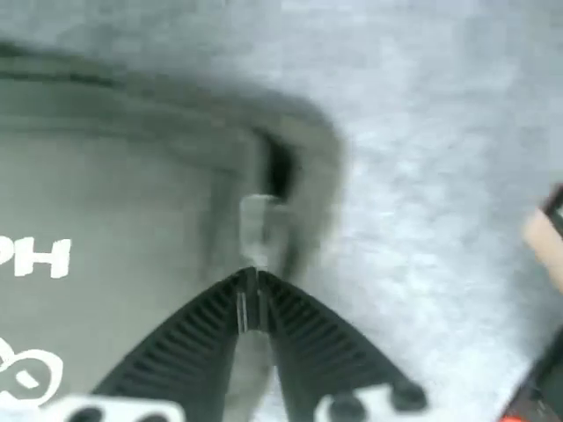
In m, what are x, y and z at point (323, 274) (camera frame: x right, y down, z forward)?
(0.021, 0.031, 0.195)

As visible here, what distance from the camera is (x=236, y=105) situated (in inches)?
6.27

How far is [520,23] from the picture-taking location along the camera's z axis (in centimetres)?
14.8

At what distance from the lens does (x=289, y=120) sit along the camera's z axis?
0.532 feet

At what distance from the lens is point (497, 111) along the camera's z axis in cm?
16.2

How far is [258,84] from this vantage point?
0.16 meters

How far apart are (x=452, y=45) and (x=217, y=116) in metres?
0.09

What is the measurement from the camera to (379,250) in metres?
0.19

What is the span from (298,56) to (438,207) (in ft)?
0.30

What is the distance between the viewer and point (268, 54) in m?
0.15

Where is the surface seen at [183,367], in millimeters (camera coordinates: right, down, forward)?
(-22, 35, 89)

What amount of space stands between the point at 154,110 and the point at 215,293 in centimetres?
8.4

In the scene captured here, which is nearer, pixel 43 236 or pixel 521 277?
pixel 43 236

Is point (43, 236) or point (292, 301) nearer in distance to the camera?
point (292, 301)

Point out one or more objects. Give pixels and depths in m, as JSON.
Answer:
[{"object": "dark shirt", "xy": [115, 211], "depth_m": 0.176}]

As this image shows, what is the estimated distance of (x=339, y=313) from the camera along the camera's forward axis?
0.21 meters
